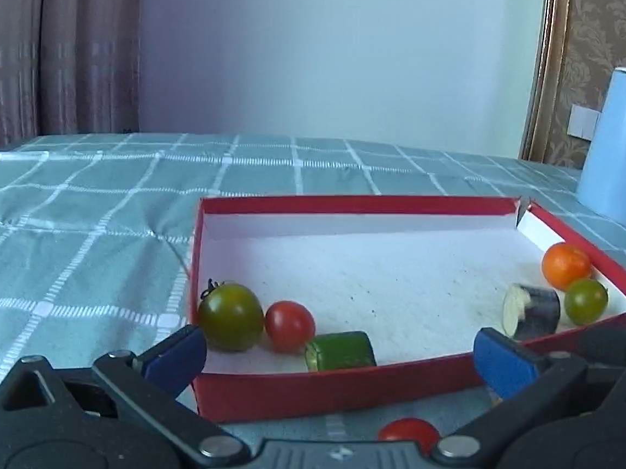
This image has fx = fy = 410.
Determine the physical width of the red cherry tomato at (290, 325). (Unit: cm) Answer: 2.6 cm
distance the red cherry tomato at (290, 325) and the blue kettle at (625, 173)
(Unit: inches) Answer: 21.7 in
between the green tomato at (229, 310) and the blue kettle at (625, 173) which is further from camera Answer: the blue kettle
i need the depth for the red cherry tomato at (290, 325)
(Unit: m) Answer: 0.207 m
